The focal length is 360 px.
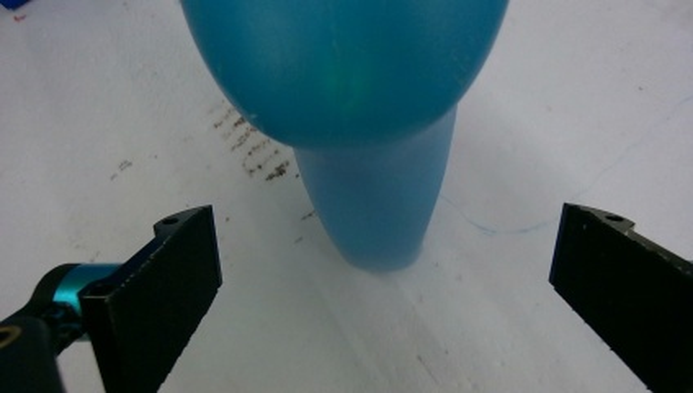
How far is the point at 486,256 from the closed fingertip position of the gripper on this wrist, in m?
0.095

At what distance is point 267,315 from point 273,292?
0.012 metres

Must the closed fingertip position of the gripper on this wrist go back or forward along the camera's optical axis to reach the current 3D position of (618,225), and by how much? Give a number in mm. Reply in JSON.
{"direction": "back", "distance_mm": 33}

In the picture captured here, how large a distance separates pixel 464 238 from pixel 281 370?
11.4 centimetres

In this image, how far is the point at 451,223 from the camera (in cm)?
18.8

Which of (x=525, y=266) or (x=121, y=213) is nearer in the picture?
(x=525, y=266)

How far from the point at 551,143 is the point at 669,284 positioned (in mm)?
148

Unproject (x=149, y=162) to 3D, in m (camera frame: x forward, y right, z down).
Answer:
(0.223, -0.124, -0.021)

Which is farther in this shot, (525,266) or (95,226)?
(95,226)

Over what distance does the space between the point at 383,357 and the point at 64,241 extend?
0.651 ft

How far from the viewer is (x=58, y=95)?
25.0cm

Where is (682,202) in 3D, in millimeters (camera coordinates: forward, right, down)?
(177, 168, 3)

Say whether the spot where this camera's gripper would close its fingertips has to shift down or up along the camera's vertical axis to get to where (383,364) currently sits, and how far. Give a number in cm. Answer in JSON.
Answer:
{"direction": "down", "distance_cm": 7.4}

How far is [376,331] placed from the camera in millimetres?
174

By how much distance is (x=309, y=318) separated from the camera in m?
0.181

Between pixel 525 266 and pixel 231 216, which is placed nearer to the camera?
pixel 525 266

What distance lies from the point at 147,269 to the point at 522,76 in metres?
0.220

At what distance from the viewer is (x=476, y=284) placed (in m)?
0.176

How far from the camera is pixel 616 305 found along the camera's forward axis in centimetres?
7.7

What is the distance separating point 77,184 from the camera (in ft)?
0.733

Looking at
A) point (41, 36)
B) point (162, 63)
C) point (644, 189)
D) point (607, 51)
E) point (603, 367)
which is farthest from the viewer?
point (41, 36)

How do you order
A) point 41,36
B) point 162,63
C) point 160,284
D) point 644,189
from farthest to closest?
point 41,36, point 162,63, point 644,189, point 160,284

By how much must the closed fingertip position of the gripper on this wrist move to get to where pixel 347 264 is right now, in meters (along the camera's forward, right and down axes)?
(0.075, -0.008, 0.029)

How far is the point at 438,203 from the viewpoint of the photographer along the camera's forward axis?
192 mm

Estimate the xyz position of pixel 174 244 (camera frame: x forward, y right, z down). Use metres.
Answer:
(0.079, -0.038, 0.011)

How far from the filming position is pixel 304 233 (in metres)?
0.196

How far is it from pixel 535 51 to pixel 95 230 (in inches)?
11.33
